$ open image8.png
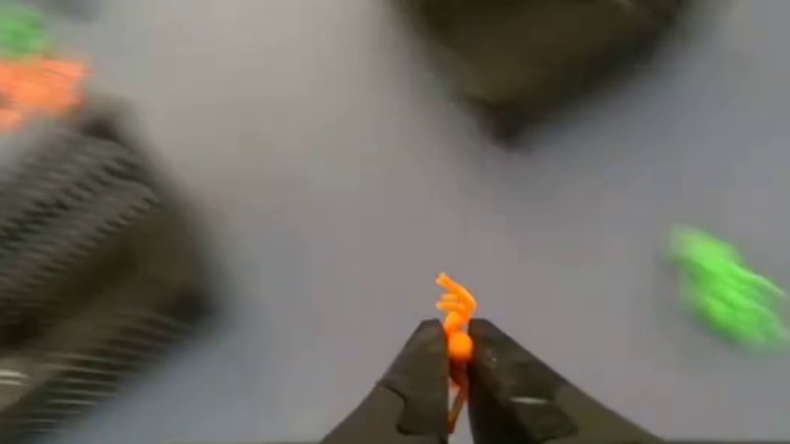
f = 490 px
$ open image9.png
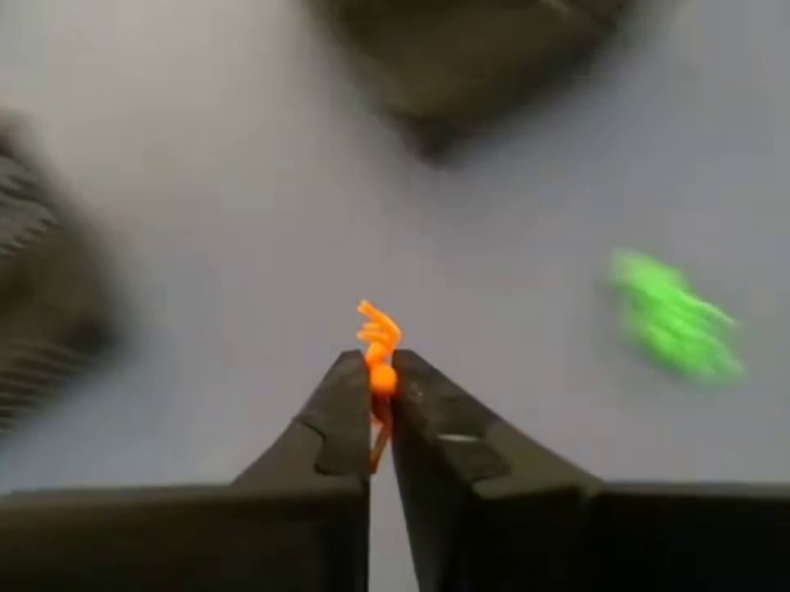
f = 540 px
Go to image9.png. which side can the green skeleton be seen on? right
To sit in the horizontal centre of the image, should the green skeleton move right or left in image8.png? left
